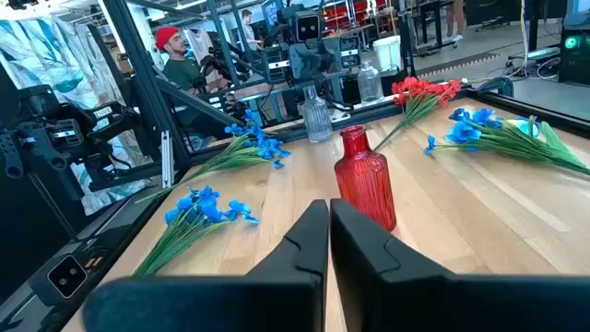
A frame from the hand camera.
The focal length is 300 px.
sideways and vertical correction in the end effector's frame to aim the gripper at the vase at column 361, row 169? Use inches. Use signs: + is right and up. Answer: [+2.3, -2.2]
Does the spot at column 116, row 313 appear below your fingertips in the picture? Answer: yes
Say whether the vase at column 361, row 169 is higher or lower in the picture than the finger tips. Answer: higher
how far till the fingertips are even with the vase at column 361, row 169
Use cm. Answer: 18.5
